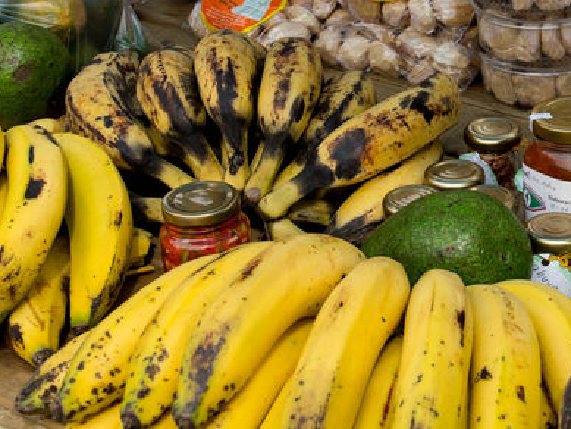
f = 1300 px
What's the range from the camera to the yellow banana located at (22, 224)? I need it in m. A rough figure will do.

about 1.09 meters

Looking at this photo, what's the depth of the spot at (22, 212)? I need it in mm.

about 1093 millimeters

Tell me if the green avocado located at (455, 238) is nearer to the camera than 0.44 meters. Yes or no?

no

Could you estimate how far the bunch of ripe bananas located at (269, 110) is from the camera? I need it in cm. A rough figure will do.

about 123 centimeters

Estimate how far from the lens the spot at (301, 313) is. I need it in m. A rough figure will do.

about 0.92 meters

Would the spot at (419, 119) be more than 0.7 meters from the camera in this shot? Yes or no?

yes

